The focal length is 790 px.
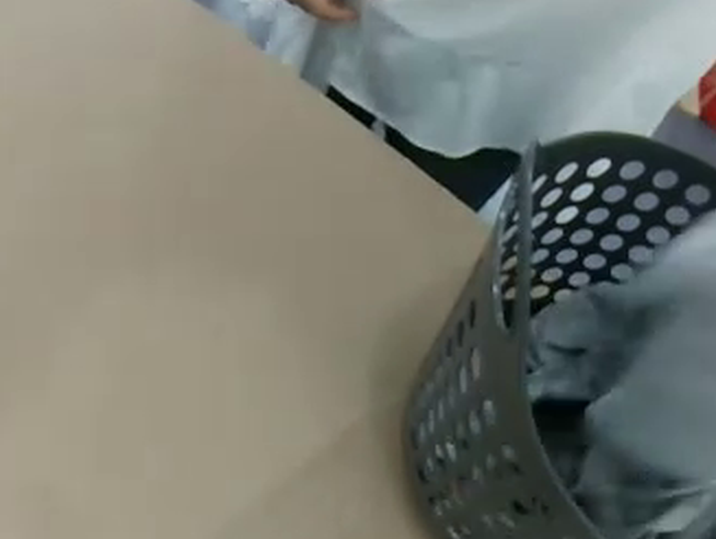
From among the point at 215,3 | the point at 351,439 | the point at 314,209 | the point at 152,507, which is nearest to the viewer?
the point at 152,507

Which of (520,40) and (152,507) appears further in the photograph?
(520,40)

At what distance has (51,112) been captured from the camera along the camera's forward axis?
0.533m

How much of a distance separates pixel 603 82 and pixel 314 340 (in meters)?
0.327

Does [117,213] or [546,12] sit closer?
[117,213]

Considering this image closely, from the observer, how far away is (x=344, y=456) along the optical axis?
479mm

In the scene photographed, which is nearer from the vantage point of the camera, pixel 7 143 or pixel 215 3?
pixel 7 143

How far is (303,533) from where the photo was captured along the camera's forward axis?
0.450 metres

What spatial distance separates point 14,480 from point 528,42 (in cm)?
48.8

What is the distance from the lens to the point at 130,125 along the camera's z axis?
0.546m

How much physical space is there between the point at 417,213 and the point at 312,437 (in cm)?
18.8

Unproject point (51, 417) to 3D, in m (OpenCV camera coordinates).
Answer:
(-0.182, 0.084, 0.440)

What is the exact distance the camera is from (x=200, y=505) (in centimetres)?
44.1

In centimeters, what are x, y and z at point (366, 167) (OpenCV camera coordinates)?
(0.6, -7.5, 58.3)

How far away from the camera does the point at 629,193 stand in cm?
42.6

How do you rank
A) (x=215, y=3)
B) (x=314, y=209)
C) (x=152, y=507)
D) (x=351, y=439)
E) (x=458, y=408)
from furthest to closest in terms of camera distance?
1. (x=215, y=3)
2. (x=314, y=209)
3. (x=351, y=439)
4. (x=152, y=507)
5. (x=458, y=408)

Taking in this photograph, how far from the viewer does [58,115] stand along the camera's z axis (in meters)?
0.534

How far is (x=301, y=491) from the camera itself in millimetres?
461

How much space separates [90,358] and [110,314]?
3.1 centimetres

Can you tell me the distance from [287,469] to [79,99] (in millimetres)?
303

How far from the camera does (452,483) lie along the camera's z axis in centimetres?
40.9

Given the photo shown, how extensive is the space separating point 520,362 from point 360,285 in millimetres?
236

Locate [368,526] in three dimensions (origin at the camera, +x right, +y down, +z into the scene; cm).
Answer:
(0.7, 15.5, 46.2)
